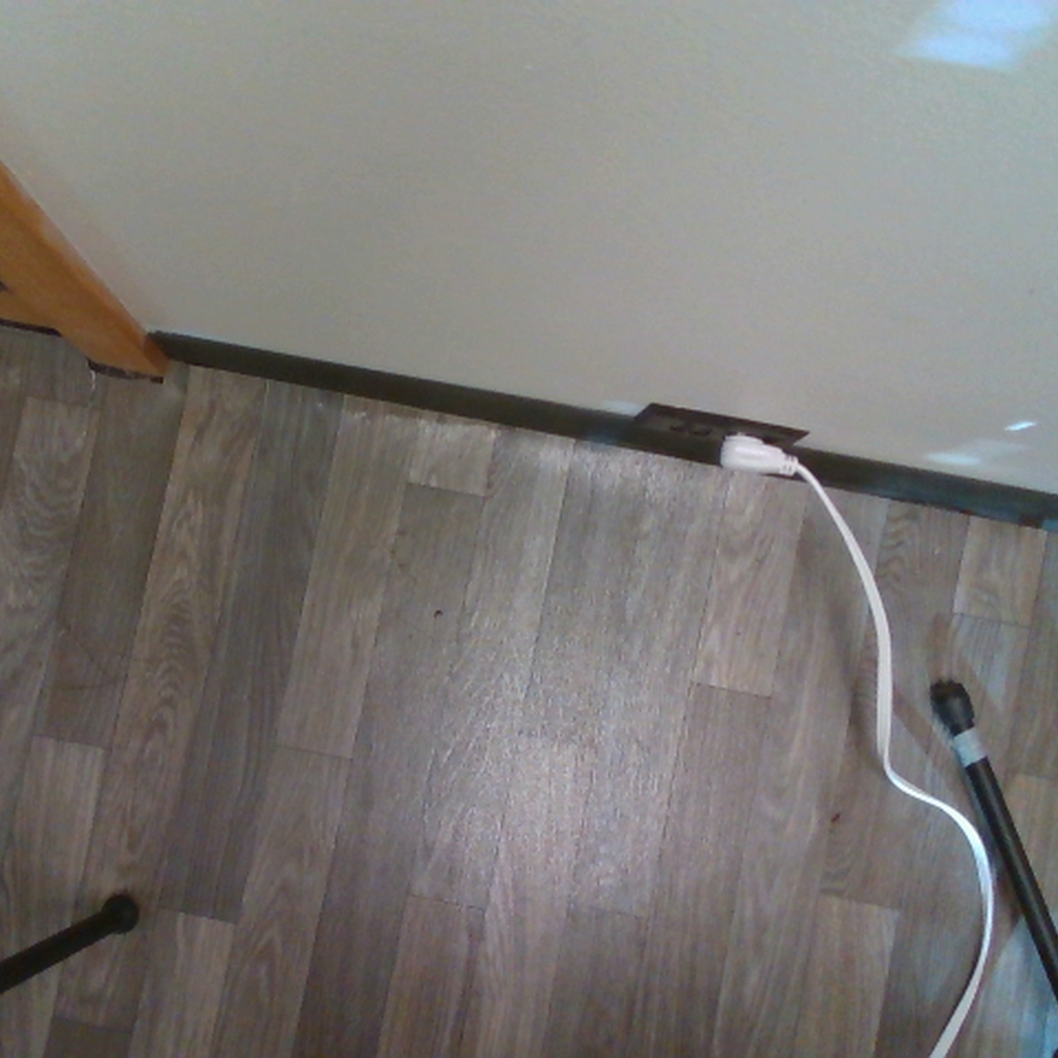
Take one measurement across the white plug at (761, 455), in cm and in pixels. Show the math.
True size ~ 7.3 cm
Endpoints: (720, 450), (797, 460)
Size in pixels = sqrt((797 - 720)**2 + (460 - 450)**2) = 78 px
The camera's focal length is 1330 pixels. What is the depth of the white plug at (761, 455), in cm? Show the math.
Depth = focal length * true size / size in pixels = 1330 * 7.3 / 78 = 124.5 cm
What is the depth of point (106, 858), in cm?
129.5
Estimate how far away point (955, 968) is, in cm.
128.1
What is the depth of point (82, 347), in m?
1.224
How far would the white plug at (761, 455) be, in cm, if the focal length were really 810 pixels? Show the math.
Depth = focal length * true size / size in pixels = 810 * 7.3 / 78 = 75.8 cm
